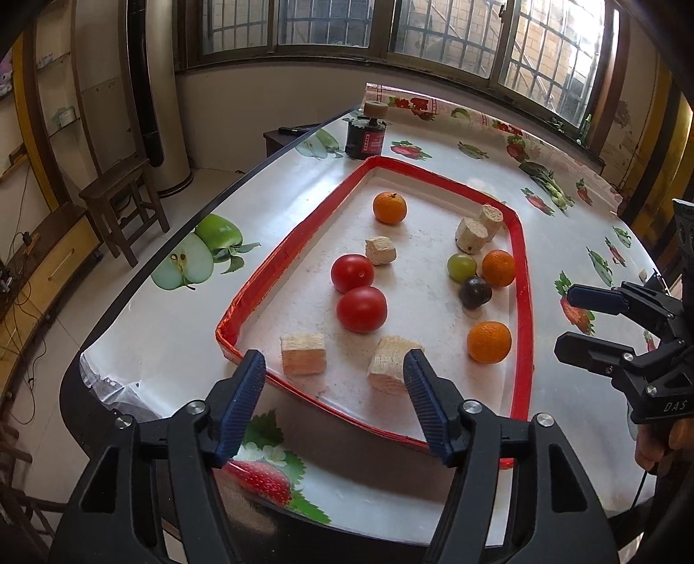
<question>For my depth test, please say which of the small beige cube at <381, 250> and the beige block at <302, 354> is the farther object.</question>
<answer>The small beige cube, it's more distant.</answer>
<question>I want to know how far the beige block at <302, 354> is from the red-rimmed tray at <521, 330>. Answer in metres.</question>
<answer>About 0.175 m apart.</answer>
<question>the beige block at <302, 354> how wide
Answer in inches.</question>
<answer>It's about 1.1 in across.</answer>
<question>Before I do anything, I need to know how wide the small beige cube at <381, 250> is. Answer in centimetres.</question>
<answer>Probably around 2.6 cm.</answer>
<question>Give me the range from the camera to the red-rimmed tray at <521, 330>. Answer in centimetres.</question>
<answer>Close to 17.9 cm.</answer>
